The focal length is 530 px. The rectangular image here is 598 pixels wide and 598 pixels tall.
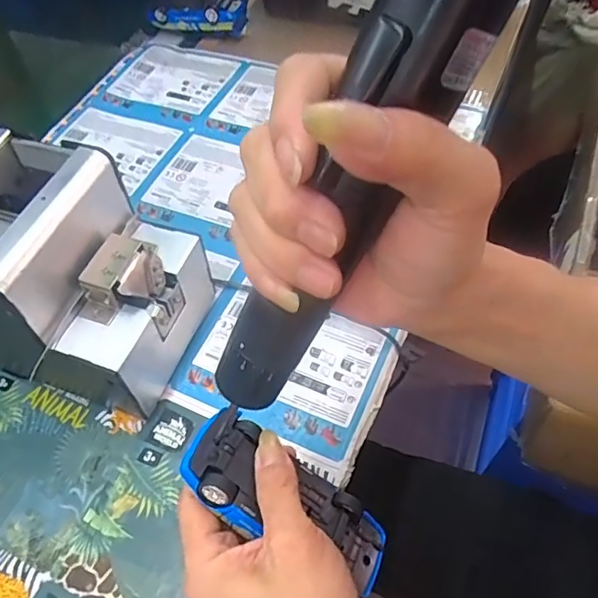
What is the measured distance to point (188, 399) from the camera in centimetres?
40.5

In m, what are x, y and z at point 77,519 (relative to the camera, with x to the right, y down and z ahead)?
(-0.154, 0.152, 0.355)

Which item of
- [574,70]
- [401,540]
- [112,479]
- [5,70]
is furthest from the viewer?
[5,70]

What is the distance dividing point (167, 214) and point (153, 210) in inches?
0.64

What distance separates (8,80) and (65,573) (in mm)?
1079

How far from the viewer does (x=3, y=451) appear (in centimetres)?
38.5

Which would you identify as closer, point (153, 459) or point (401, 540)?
point (153, 459)

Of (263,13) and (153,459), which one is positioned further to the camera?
(263,13)

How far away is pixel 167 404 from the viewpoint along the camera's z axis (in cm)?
40.3

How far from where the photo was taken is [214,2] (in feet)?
2.392

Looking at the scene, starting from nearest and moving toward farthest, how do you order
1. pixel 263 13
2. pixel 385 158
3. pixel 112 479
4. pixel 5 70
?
pixel 385 158 → pixel 112 479 → pixel 263 13 → pixel 5 70

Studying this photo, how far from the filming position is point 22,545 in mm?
346

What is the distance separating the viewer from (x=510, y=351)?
27.6cm

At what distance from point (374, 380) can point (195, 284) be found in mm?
155

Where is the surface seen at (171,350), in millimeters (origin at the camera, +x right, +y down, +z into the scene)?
(-102, 42, 417)

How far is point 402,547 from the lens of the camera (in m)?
0.539

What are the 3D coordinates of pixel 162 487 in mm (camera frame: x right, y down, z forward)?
(-97, 133, 367)

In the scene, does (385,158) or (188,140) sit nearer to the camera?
(385,158)

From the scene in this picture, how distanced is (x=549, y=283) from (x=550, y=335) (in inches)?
1.03

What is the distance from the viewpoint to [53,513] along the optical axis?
35.7cm

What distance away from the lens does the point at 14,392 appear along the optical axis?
0.415m

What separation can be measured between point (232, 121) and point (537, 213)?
566 millimetres
